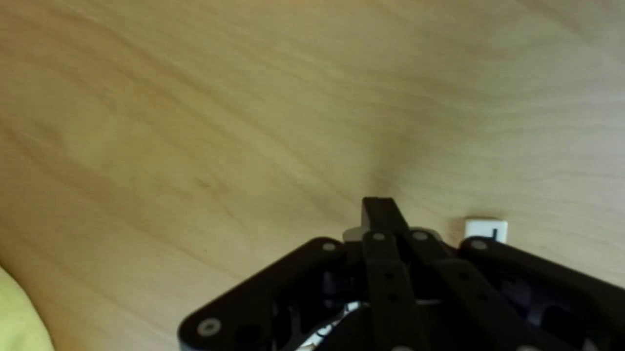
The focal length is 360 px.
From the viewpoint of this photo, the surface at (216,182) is 185 millimetres away.
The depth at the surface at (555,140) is 163 millimetres.
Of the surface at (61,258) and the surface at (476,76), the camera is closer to the surface at (476,76).
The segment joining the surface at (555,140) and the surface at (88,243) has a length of 246 millimetres.
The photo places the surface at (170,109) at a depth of 178 millimetres.
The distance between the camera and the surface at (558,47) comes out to 154 millimetres.
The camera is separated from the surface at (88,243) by 201 millimetres.
